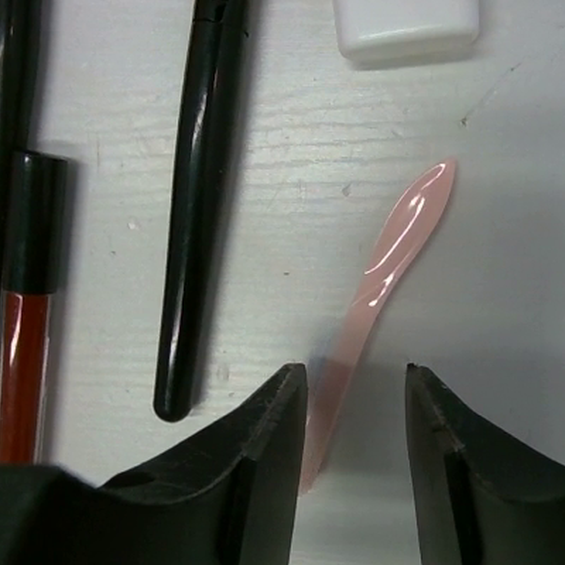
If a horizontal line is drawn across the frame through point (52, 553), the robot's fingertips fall above it.
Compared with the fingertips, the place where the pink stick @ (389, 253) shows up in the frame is higher.
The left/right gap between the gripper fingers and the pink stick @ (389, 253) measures 0.009m right.
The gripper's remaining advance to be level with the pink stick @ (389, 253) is 0.026m.
